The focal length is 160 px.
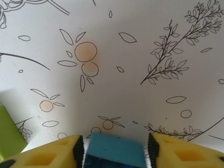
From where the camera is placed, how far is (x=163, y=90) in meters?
0.089

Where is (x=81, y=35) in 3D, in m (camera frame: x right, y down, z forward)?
(-0.017, -0.026, 0.084)

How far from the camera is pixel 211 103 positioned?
0.289 ft

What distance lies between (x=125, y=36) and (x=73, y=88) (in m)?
0.042

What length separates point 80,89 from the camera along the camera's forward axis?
9.2 centimetres

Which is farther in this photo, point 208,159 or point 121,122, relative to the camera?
point 121,122

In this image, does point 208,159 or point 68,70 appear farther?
point 68,70

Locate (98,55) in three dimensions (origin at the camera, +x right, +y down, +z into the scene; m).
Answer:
(-0.008, -0.016, 0.086)

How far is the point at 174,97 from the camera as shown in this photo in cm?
8.9

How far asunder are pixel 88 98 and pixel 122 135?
32 mm

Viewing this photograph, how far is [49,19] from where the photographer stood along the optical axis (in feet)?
0.273

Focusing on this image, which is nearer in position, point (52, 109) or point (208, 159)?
point (208, 159)

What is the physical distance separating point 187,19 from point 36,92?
0.095 metres

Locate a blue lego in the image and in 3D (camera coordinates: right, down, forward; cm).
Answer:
(113, 159), at (0.1, 3.9, 8.0)

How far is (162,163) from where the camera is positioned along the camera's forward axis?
6.8cm

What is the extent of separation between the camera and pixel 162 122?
0.094 metres

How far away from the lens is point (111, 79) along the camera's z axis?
0.089m

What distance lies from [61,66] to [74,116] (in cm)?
3.2
